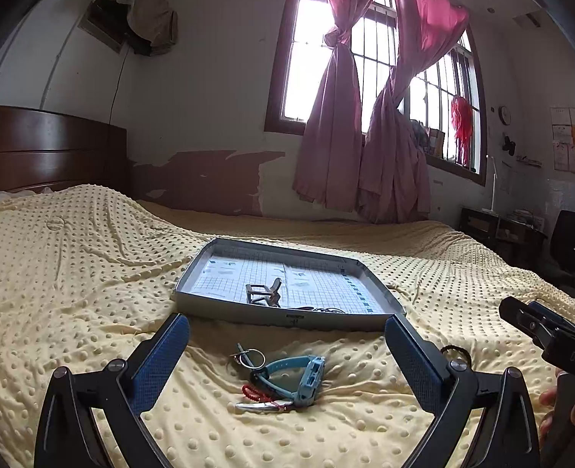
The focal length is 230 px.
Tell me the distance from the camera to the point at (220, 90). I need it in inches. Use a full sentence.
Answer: The point at (220, 90) has a depth from the camera of 45.3 inches.
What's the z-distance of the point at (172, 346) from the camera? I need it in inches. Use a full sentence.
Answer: Looking through the camera, the point at (172, 346) is about 3.4 inches away.
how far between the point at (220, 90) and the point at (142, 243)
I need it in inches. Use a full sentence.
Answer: The distance separating the point at (220, 90) and the point at (142, 243) is roughly 43.0 inches.
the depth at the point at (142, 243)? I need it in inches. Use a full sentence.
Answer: In camera coordinates, the point at (142, 243) has a depth of 19.0 inches.
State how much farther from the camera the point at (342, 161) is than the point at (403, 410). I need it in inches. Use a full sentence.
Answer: The depth gap between the point at (403, 410) and the farther point at (342, 161) is 41.8 inches.
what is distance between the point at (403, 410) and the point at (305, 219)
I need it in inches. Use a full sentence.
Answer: The point at (305, 219) lies at a distance from the point at (403, 410) of about 48.0 inches.
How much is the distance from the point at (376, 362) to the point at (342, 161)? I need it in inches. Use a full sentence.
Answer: The point at (342, 161) lies at a distance from the point at (376, 362) of about 45.2 inches.
